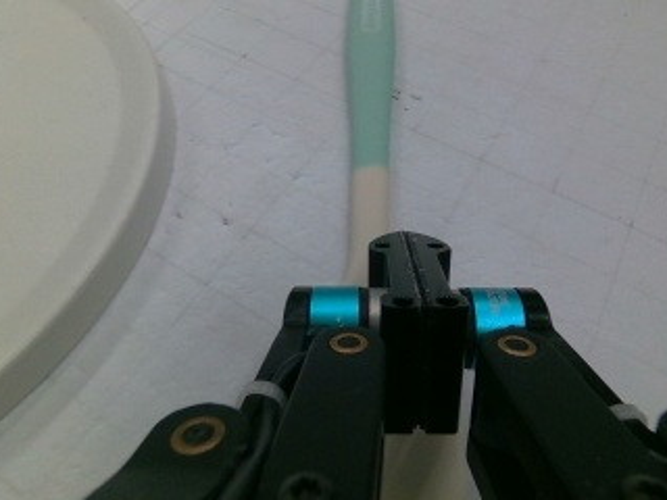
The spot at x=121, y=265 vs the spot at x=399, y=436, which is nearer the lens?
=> The spot at x=399, y=436.
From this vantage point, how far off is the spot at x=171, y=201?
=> 137 millimetres.
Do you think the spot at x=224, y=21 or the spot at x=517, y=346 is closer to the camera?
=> The spot at x=517, y=346.
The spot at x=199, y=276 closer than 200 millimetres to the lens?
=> Yes.
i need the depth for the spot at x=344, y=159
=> 143 millimetres.
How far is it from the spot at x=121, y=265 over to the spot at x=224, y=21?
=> 110 millimetres.
